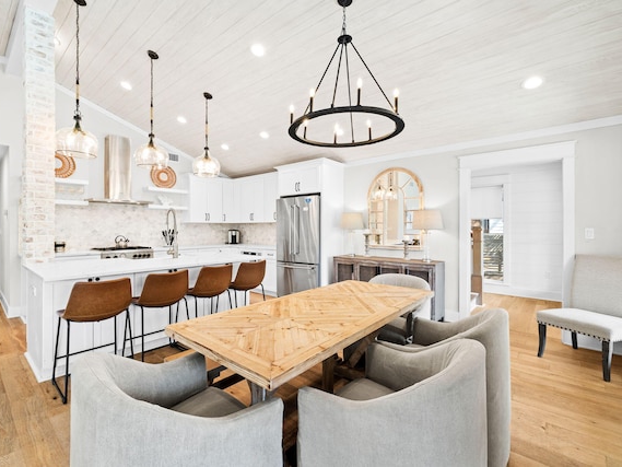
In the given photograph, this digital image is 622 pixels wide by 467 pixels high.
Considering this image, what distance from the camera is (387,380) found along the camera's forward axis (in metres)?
1.59

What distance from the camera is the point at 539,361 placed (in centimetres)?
306

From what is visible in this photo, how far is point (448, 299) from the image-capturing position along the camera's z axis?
14.2ft

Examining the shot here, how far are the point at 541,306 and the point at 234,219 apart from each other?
18.9 ft

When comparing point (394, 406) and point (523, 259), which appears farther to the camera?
point (523, 259)

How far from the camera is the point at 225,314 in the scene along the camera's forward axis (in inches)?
69.5

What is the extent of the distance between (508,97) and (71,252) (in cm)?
630

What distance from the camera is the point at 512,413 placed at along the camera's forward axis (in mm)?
2234

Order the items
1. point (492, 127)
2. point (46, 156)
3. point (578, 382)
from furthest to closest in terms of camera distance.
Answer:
point (492, 127) > point (46, 156) > point (578, 382)

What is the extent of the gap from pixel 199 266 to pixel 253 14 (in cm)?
254

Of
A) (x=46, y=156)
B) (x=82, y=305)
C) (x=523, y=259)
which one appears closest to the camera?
(x=82, y=305)

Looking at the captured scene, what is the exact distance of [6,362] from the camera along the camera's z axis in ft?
9.09

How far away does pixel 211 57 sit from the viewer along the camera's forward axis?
353cm

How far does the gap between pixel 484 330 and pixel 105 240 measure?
5.87 m

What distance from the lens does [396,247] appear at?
15.7 ft

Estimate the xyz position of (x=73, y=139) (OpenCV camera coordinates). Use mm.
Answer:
(-2022, -800, 2516)

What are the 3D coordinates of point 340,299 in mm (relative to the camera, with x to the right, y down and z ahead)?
(202, 458, 2147)

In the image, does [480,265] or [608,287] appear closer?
[608,287]

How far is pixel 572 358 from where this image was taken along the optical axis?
3160 millimetres

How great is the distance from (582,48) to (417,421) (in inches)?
125

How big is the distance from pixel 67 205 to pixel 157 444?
212 inches

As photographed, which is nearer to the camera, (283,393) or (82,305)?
(283,393)

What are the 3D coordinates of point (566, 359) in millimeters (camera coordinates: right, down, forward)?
(2517, 1241, 3129)
